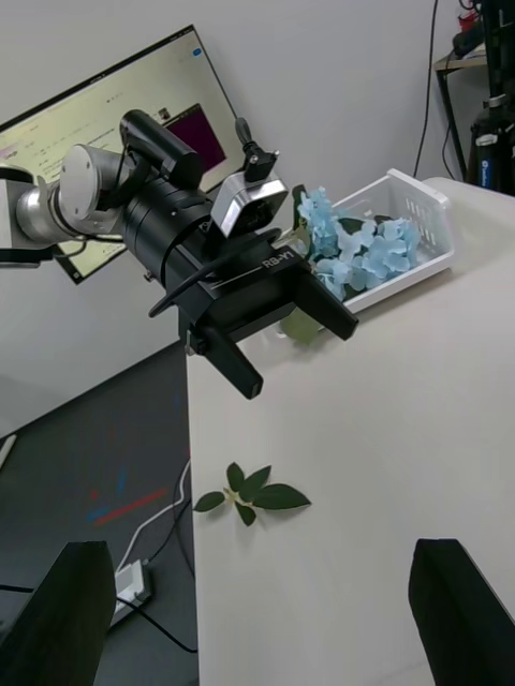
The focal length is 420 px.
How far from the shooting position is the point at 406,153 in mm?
2303

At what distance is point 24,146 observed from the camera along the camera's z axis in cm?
169.6

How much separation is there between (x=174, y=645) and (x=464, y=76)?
2612 mm

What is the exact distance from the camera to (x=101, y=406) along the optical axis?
8.766 ft

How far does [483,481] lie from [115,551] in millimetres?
1639

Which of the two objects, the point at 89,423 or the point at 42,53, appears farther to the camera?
the point at 89,423

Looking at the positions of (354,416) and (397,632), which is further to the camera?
(354,416)

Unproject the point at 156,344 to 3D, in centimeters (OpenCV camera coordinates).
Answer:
(-62.8, 0.1, 276.7)

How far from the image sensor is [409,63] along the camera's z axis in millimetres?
2062

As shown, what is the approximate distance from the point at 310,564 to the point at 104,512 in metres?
1.699

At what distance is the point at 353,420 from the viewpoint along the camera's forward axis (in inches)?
22.60

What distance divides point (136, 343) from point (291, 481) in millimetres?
2334

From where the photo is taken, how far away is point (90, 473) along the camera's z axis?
2.180 meters

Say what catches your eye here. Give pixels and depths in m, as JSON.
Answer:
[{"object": "blue flowers", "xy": [355, 248], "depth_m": 0.723}]

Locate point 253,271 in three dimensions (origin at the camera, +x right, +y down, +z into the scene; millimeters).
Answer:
(1, -55, 321)

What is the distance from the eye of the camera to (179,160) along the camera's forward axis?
347 mm

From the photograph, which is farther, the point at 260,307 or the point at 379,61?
the point at 379,61

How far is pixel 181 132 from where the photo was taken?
194.3 centimetres
